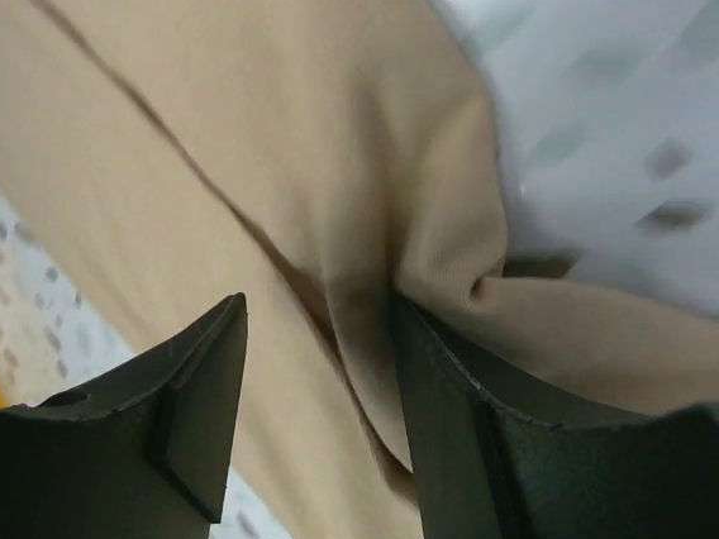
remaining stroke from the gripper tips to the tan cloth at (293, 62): 39mm
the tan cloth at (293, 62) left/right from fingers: left 7mm
